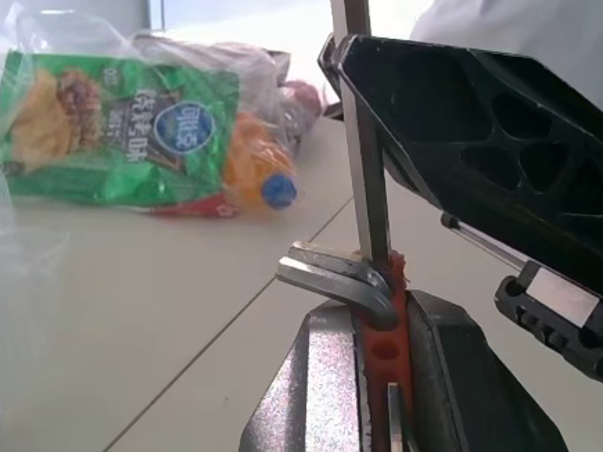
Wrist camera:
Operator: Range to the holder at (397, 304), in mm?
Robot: ~82 millimetres
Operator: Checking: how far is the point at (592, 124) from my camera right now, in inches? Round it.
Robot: ~3 inches
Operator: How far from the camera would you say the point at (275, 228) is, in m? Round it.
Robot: ~0.49 metres
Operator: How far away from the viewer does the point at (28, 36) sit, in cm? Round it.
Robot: ~53 centimetres
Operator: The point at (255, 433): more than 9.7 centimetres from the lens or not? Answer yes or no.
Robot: no
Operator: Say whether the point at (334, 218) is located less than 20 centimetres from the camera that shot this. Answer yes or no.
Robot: no
